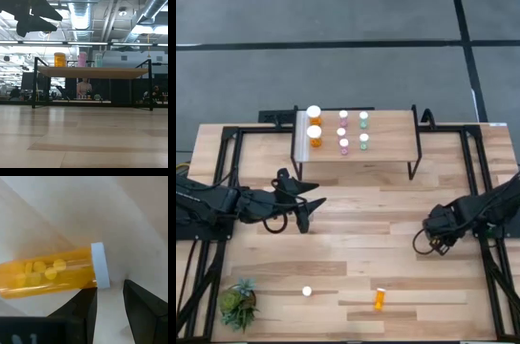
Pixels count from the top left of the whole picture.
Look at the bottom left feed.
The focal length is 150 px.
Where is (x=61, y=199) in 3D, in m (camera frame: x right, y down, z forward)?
(-0.012, -0.034, 0.085)

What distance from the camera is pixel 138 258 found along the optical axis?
0.324 ft

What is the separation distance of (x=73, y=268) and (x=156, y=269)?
0.058 meters

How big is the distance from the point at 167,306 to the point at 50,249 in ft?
0.235

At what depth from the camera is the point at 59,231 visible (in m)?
0.092

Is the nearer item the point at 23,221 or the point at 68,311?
the point at 68,311

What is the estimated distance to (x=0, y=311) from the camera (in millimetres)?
113

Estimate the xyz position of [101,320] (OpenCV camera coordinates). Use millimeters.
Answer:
(14, 48, 118)

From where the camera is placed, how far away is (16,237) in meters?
0.093

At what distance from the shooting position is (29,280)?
0.089 meters

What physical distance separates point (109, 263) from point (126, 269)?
0.041ft

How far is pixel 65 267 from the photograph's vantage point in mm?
88

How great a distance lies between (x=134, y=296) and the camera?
0.257 ft

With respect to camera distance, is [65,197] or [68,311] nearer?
[68,311]

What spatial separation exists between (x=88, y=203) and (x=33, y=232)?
0.036m

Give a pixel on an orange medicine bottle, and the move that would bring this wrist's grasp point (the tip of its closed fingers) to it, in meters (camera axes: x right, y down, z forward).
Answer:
(48,273), offset (-0.040, -0.011, -0.019)

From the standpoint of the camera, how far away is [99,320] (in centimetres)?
11.8
